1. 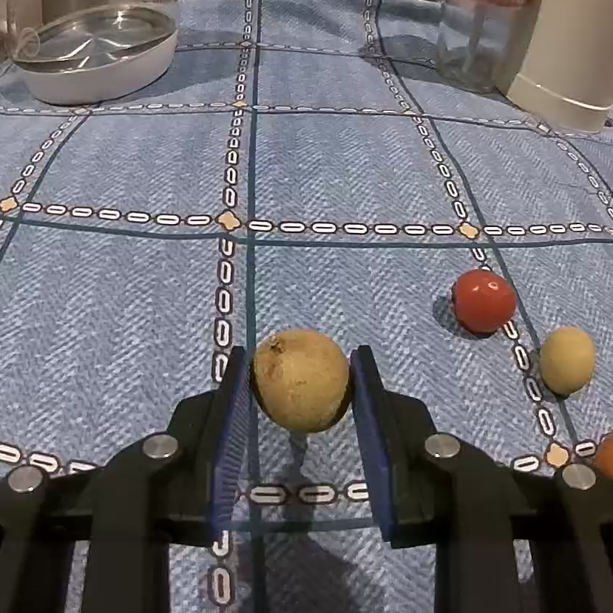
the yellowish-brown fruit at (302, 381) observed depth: 10.8 cm.
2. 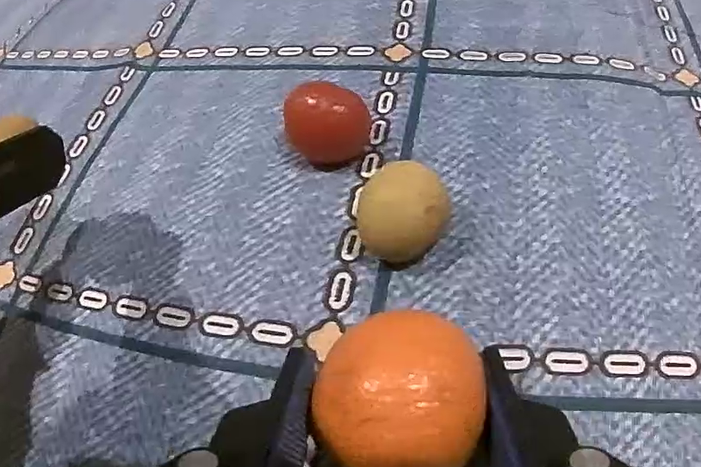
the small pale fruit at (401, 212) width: 2.8 cm.
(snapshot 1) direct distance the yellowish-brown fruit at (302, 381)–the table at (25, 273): 15.0 cm.
